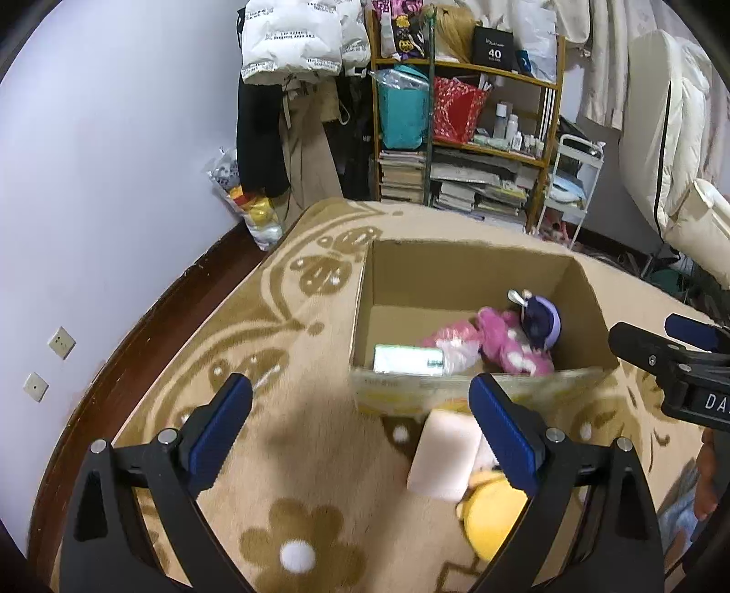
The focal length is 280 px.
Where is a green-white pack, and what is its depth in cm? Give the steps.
Pixel: (409, 361)
Edge pixels: (373, 357), (443, 363)
Span in pixels = √((443 - 373)² + (363 - 357)²) = 70 px
Actual span ≈ 5.4 cm
Depth = focal length · actual span / span in pixels = 280 · 5.4 / 70 = 21.6 cm
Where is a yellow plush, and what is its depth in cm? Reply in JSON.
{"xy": [493, 511], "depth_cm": 16.9}
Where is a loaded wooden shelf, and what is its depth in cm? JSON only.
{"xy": [456, 114], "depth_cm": 82.9}
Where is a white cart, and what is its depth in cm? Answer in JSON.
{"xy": [575, 183], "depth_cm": 85.7}
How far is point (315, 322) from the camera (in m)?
0.368
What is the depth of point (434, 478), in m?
0.194
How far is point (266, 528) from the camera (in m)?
0.190
